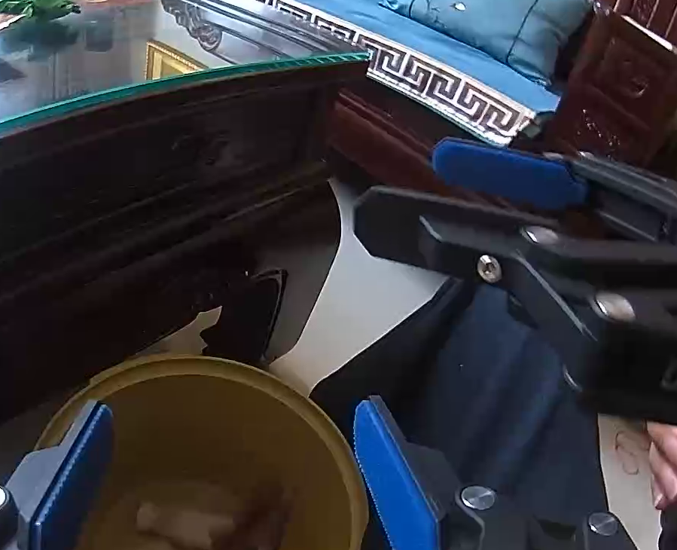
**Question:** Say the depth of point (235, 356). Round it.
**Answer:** 67 centimeters

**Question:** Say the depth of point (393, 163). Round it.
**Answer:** 89 centimeters

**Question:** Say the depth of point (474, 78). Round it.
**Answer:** 74 centimeters

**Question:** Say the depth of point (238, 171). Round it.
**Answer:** 40 centimeters

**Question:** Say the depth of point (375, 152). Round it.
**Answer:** 90 centimeters

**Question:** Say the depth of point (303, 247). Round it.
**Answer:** 53 centimeters

